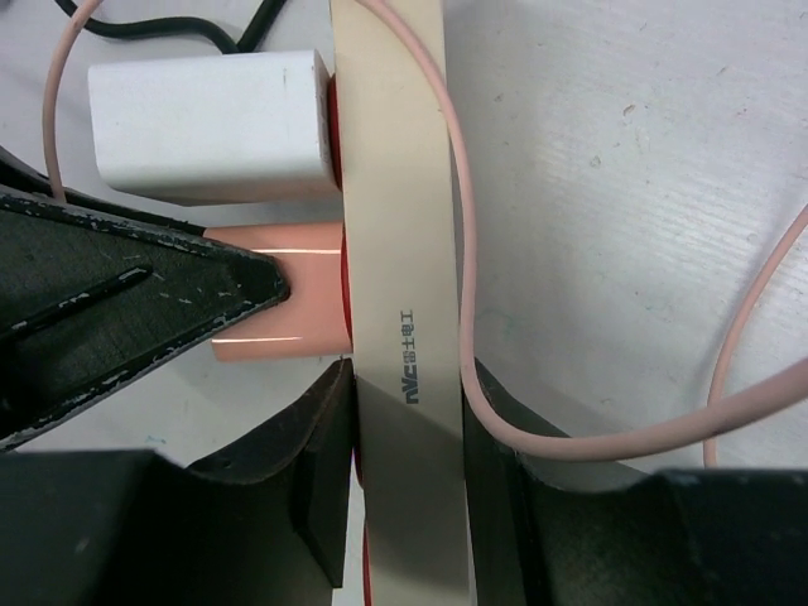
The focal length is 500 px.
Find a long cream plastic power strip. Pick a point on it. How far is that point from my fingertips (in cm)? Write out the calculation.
Where the fingertips would meet: at (409, 370), depth ≈ 14.9 cm
Long cream plastic power strip: at (394, 142), depth ≈ 12.6 cm
Forward = object depth − fingertip depth = 12.6 − 14.9 = -2.3 cm
Right of the fingertips ≈ -0.4 cm
Down from the fingertips ≈ -6.1 cm
Total distance = √(forward² + right² + down²) = √((-2.3)² + (-0.4)² + (-6.1)²) = 6.5 cm
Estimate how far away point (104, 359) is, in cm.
12.3
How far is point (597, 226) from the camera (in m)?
0.164
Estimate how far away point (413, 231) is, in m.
0.128
